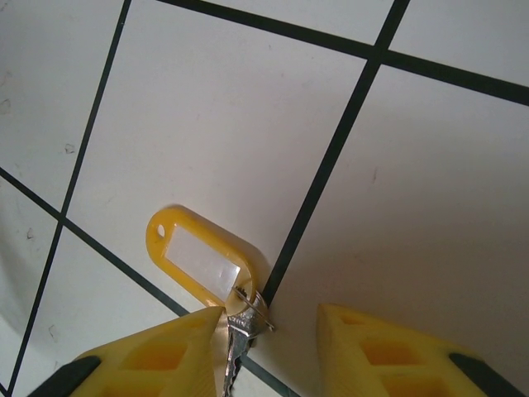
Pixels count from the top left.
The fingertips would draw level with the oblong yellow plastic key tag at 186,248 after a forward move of 2.6 centimeters.
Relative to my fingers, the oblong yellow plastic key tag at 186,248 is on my left.
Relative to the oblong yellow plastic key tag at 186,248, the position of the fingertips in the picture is lower.
